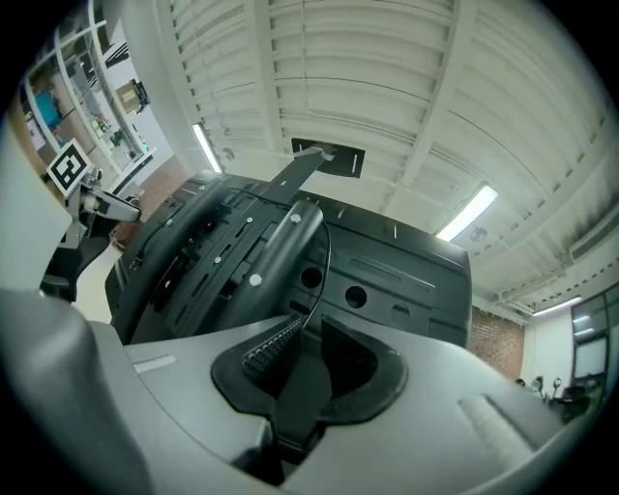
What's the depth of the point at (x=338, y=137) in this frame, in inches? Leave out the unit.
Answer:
50.3
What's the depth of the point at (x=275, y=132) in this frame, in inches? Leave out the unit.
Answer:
53.7
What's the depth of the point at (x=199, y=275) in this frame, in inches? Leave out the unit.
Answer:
7.7
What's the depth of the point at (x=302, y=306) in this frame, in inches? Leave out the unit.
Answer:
7.0
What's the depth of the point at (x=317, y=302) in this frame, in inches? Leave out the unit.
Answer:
6.7
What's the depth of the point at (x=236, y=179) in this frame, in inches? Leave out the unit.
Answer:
20.3
